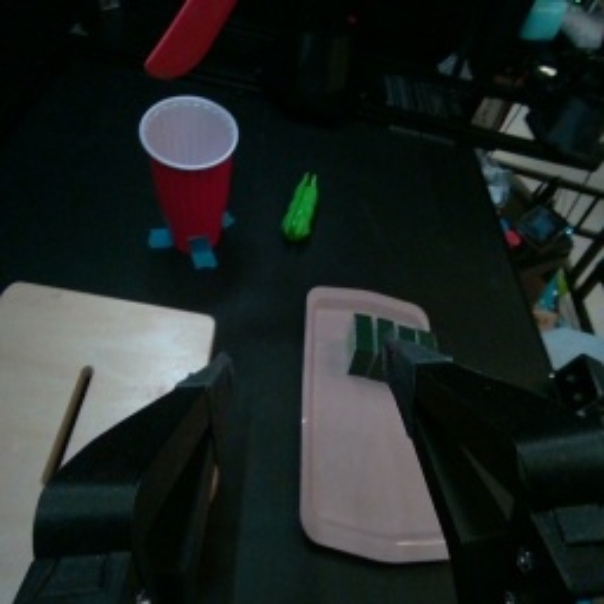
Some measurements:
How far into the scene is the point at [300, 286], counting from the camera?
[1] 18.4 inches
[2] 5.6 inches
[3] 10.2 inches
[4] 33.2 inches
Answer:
1
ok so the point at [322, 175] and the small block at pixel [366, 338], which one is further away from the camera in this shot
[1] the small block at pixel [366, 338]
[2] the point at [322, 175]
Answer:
2
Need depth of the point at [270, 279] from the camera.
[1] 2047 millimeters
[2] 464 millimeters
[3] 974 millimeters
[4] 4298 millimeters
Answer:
2
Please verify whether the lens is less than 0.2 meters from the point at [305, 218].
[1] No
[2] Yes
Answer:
1
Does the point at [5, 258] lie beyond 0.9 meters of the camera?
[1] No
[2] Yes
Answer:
1
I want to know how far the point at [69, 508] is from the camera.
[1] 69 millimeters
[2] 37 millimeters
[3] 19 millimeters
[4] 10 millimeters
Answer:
1
